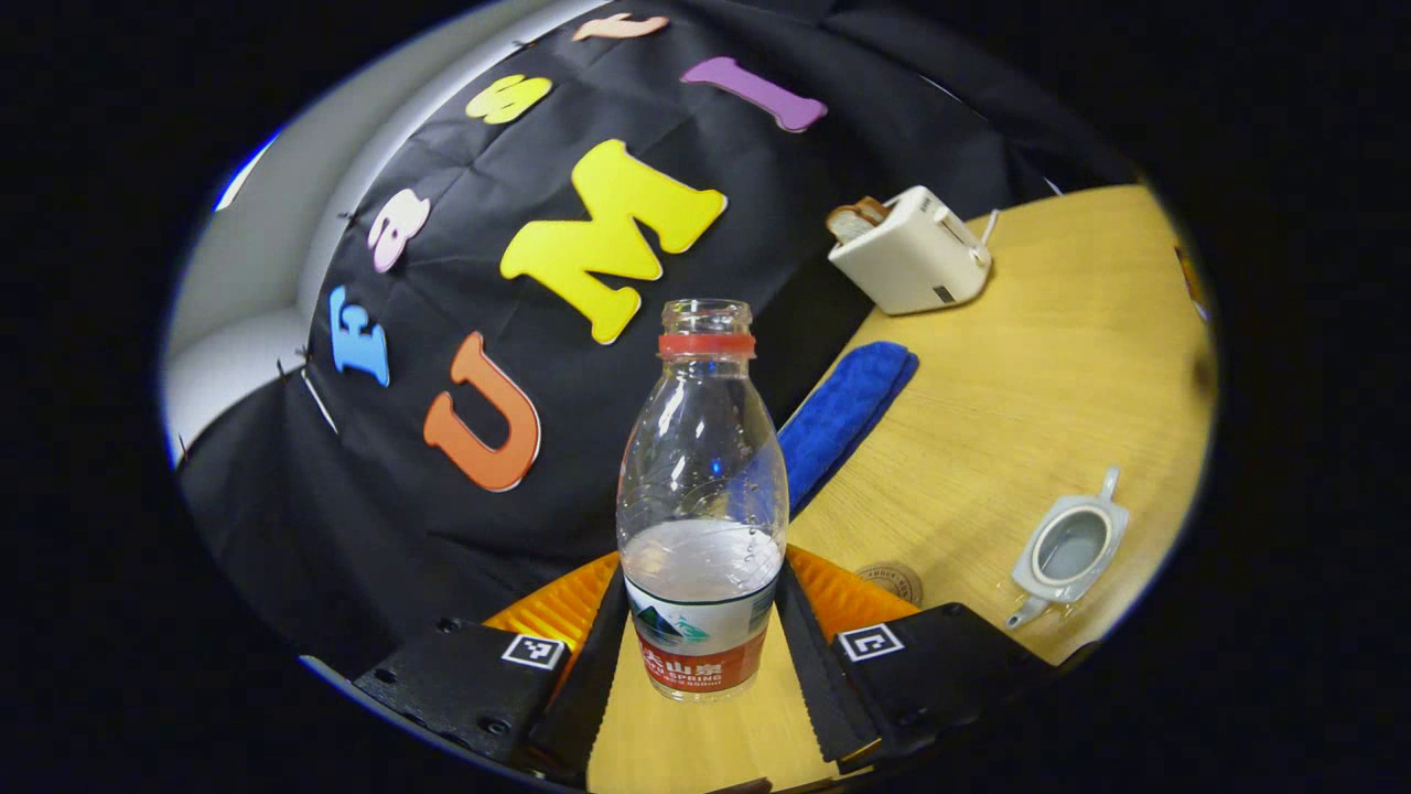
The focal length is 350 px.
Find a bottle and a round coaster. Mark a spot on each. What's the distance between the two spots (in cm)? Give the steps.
Bottle: at (702, 483), depth ~ 9.8 cm
Round coaster: at (894, 577), depth ~ 21.3 cm
Difference across the image ~ 19.4 cm
Depth difference = 21.3 - 9.8 = 11.5 cm
Total distance = sqrt(difference across the image**2 + depth difference**2) = sqrt(19.4**2 + 11.5**2) = 22.6 cm
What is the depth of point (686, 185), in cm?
49.3
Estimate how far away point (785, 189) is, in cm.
49.5
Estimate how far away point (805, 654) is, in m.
0.073
